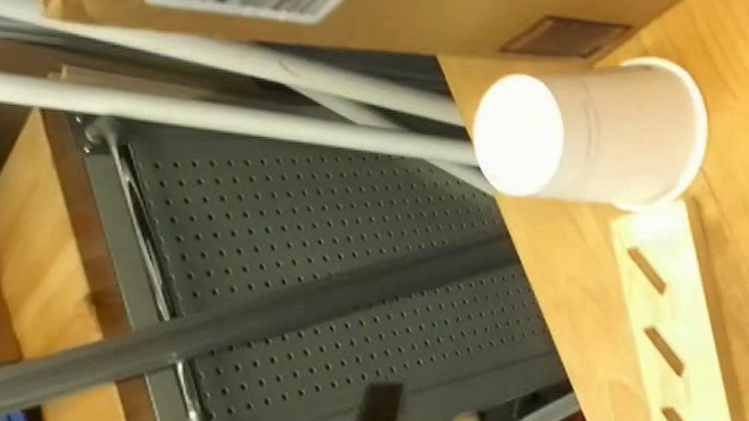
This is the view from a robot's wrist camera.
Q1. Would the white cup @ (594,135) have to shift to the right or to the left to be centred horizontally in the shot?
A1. left

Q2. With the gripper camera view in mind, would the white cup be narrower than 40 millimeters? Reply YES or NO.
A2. NO

